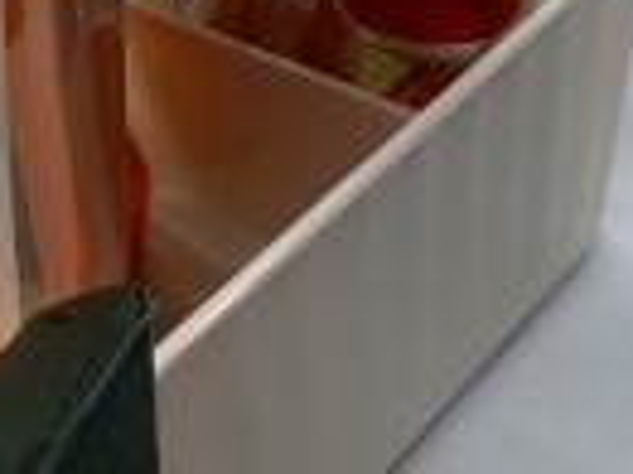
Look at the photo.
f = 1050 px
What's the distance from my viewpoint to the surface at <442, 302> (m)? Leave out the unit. 0.195
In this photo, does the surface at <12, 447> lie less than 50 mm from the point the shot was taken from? no
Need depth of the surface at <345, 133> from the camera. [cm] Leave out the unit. 22.2
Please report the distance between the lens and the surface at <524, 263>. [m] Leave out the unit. 0.220
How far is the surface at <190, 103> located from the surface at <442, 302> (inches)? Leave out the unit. 3.6
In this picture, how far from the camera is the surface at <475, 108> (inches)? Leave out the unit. 6.7
